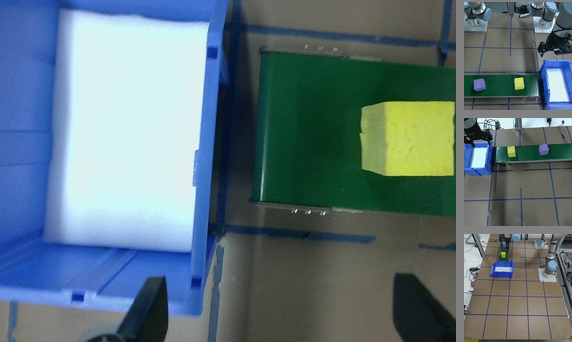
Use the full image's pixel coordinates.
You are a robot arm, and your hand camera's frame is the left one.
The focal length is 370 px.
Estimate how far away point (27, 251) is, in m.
0.38
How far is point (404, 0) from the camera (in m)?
0.43
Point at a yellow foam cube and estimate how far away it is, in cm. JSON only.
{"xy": [408, 138], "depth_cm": 30.9}
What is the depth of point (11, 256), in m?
0.36
